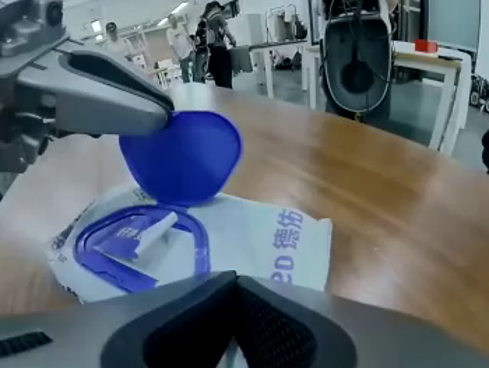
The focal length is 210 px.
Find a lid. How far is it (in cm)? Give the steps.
Position in the image: (182, 151)
Edges: (170, 119), (206, 201)
Apparent size = sqrt((206 - 170)^2 + (201 - 119)^2) = 90 px
Actual size: about 7.0 cm
Distance from the camera = focal length * actual size / apparent size = 210 * 7.0 / 90 = 16.3 cm
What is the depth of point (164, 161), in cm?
16.2
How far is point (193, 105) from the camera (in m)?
0.513
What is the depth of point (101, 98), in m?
0.113
